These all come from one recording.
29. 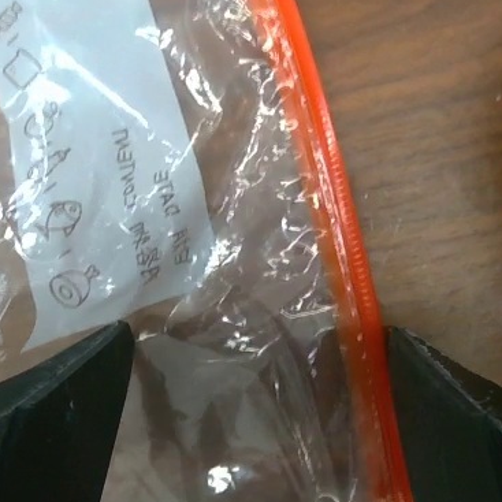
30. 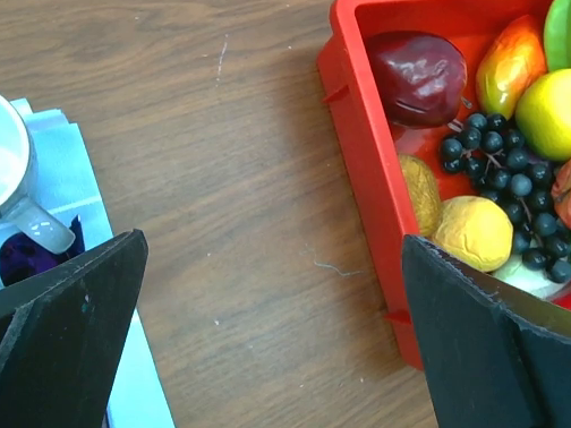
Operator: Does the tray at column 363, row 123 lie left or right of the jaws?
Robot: right
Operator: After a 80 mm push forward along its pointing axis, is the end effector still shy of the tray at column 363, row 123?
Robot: Yes
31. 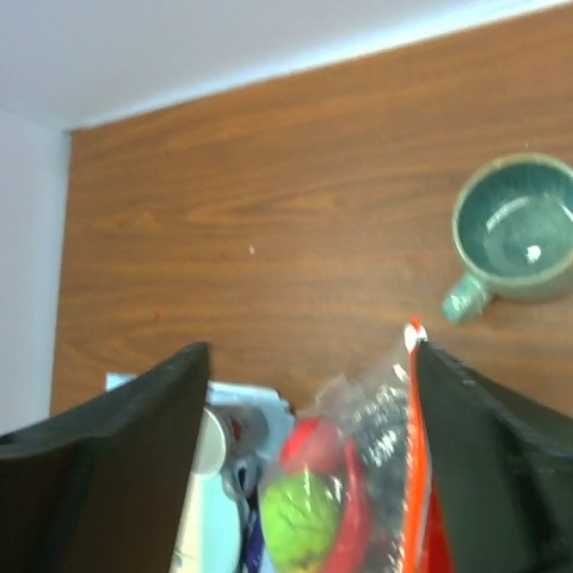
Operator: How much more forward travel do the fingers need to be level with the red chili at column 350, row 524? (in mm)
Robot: 12
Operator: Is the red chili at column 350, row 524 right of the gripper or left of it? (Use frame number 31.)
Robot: right
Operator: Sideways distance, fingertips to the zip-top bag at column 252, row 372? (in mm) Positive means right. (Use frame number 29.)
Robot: -2
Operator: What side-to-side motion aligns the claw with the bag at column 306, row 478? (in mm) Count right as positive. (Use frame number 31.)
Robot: -6
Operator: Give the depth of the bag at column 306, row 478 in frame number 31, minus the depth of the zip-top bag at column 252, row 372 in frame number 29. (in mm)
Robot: 225
